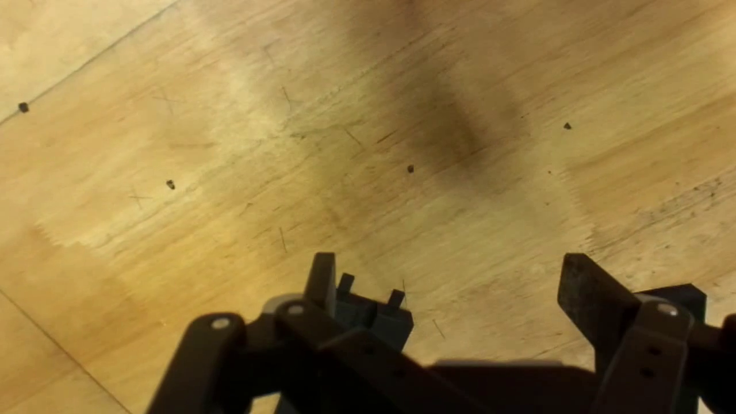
In the real scene, the spot at pixel x=2, y=83 and the spot at pixel x=283, y=85 are separated by 155 mm, point to point.
In the real scene, the spot at pixel x=317, y=271 and the spot at pixel x=505, y=264 are separated by 172 mm, point to point.
In the real scene, the spot at pixel x=628, y=218 and the spot at pixel x=577, y=297 are separated by 150 mm, point to point.
From where the picture was taken, the spot at pixel x=628, y=218 is about 264 mm away.
In camera coordinates, the spot at pixel x=505, y=264 has a depth of 273 mm.
